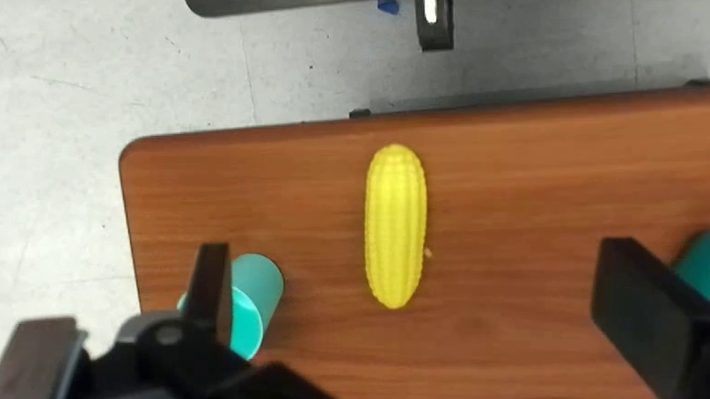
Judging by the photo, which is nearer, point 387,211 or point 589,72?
point 387,211

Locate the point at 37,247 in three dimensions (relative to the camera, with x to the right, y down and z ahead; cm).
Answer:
(-68.1, 10.4, 139.0)

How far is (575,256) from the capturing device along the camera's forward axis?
0.38 m

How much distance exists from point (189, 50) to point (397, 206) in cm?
95.5

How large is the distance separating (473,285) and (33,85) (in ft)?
3.91

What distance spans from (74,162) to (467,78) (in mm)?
793

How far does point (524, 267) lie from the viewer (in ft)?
1.27

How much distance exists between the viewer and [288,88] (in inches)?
47.07

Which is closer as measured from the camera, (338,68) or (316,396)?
(316,396)

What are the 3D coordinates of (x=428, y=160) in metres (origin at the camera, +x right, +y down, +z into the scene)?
(0.041, -0.022, 0.386)

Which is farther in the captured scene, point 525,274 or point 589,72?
point 589,72

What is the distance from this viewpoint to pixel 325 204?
15.85 inches

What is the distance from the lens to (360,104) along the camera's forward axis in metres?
1.17

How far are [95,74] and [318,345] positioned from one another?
40.83 inches

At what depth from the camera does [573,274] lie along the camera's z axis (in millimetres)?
383

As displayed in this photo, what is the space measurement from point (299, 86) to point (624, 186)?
87.8 cm

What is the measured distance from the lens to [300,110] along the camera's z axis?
1200mm

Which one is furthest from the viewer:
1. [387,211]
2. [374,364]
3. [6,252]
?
[6,252]

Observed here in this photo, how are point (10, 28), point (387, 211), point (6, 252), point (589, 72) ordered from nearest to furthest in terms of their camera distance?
1. point (387, 211)
2. point (589, 72)
3. point (10, 28)
4. point (6, 252)

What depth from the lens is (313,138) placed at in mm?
399

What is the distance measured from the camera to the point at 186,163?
1.355 feet

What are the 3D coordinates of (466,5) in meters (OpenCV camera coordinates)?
(0.176, -0.310, 1.088)

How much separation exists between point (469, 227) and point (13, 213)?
127.4 cm
